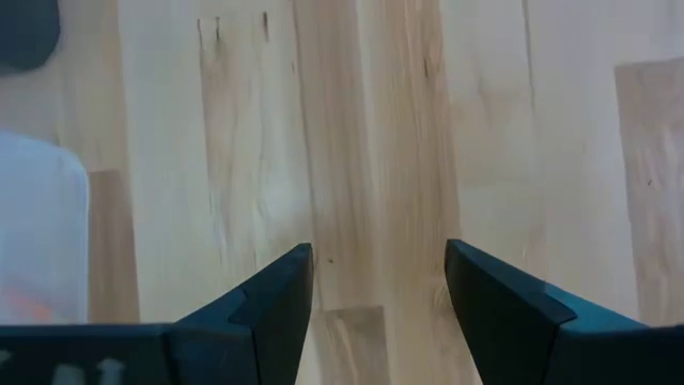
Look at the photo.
**ok so the point at x=438, y=294 and the point at x=274, y=345, which one is further away from the camera in this shot**
point at x=438, y=294

**Please report the distance between the lens and the point at x=506, y=176. [cm]**
17.9

**In terms of distance to the camera, which is greater: the point at x=168, y=290 or the point at x=475, y=299?**
point at x=168, y=290

**How far is the point at x=535, y=135 from where the picture was taken in cm?**
17.9

**Estimate how far the point at x=274, y=345 lies from the point at x=475, y=299 in the physical scene. [cm]**
5.0

**how far away is the point at x=375, y=256 from the camera in this shot
[cm]**
17.9

**How much distance lies between the point at x=506, y=176 and the point at x=375, y=256, point to point in cm?**
7.9

